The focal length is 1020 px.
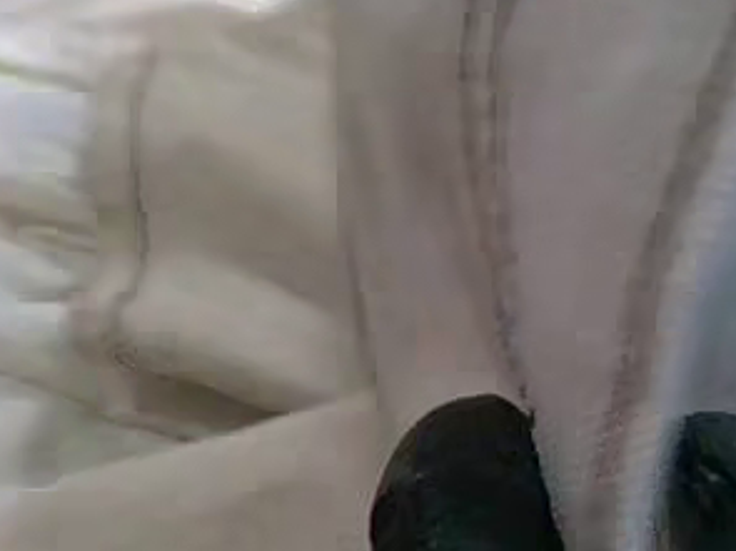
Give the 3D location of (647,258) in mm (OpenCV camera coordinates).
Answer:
(21, -1, 74)

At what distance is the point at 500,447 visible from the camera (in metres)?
0.075

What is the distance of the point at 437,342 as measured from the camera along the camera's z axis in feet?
0.380

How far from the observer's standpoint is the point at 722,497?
0.068 meters

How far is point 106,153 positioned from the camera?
249 mm

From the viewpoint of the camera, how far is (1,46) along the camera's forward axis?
0.294 meters

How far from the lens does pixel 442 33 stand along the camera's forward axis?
0.121 m

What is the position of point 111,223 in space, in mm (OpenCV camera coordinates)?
(-56, -11, 236)

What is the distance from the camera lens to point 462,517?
0.068 m

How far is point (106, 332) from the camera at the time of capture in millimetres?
210

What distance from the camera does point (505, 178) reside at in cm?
9.9

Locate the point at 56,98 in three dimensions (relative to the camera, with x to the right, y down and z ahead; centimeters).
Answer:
(-7.7, -4.4, 27.2)
